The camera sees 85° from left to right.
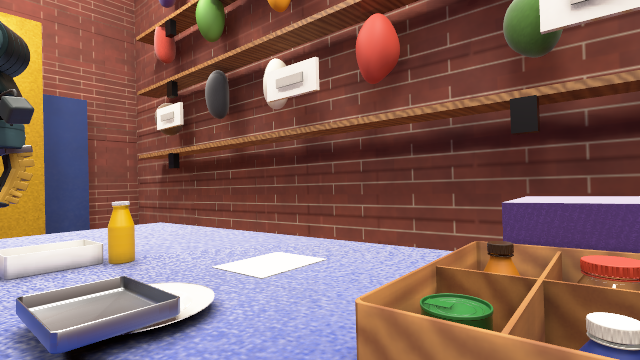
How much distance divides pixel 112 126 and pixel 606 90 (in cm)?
469.6

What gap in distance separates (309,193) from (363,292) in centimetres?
195.4

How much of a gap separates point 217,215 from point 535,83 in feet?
9.09

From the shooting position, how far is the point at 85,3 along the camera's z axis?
4.11 meters

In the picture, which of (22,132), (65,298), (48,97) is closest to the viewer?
(22,132)

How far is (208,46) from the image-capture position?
11.366ft

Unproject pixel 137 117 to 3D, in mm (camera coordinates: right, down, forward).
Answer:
(-2344, -803, 4500)

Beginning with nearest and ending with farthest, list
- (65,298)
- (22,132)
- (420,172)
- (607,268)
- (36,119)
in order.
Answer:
(607,268) → (22,132) → (65,298) → (420,172) → (36,119)

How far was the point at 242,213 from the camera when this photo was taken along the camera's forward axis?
3.15m

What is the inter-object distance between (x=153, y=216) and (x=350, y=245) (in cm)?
370.5

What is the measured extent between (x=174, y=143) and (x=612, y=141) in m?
3.76

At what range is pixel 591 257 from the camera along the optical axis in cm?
39.3

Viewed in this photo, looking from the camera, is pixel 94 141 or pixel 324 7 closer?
pixel 324 7

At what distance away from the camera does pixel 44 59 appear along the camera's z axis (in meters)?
3.79

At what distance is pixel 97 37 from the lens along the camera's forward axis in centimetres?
419.5

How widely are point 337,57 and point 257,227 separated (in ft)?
5.04

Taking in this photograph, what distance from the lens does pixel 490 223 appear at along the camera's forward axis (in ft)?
6.00

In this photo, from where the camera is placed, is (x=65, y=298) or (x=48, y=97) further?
(x=48, y=97)

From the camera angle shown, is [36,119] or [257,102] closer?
[257,102]

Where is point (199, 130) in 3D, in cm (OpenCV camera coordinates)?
(-123.1, -50.6, 358.1)

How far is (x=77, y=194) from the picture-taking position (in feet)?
12.67

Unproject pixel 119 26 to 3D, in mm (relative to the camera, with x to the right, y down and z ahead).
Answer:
(-2511, -1923, 4389)

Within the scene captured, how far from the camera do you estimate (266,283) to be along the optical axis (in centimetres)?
77.2
